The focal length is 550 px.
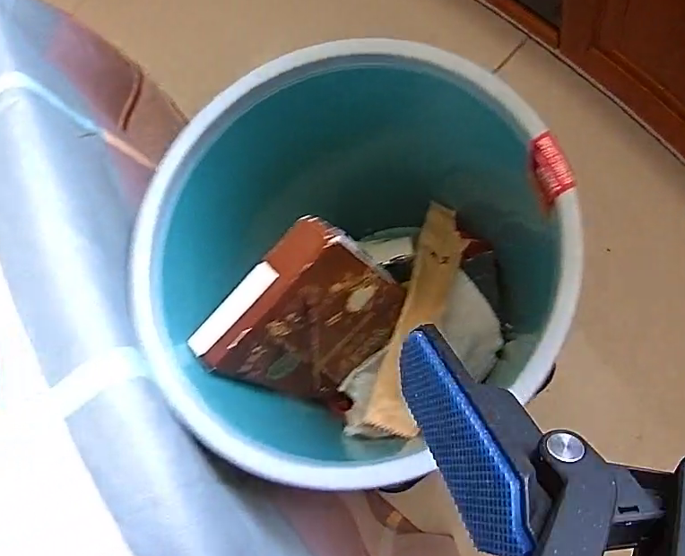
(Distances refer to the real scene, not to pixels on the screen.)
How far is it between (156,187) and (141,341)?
0.090 metres

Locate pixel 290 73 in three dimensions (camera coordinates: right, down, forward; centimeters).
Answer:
(-2.7, -11.4, 29.4)

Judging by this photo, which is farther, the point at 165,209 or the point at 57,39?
the point at 57,39

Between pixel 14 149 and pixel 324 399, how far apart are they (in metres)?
0.274

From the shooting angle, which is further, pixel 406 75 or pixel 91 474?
pixel 406 75

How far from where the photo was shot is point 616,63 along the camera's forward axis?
21.41 inches

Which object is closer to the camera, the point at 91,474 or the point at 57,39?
the point at 91,474

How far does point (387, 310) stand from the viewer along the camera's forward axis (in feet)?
1.216

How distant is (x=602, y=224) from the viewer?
65.3 centimetres

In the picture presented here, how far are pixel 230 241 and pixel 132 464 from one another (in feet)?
0.653

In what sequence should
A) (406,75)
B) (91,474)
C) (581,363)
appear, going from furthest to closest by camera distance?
(581,363) → (406,75) → (91,474)

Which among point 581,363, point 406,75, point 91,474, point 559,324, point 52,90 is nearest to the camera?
point 91,474

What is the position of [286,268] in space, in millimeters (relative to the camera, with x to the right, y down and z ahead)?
(-29, -5, 289)

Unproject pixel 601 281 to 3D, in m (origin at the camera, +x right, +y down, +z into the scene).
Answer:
(0.328, 0.016, 0.640)

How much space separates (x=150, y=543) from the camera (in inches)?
7.44

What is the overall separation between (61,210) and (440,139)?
0.736 ft

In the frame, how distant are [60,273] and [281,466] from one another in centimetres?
13.6

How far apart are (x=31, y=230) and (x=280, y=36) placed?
70.6 centimetres

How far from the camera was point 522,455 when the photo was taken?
0.272 feet

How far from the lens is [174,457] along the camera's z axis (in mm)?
211

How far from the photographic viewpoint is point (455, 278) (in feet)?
1.314

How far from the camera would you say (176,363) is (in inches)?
10.41

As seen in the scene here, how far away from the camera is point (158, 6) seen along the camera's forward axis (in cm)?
92.5
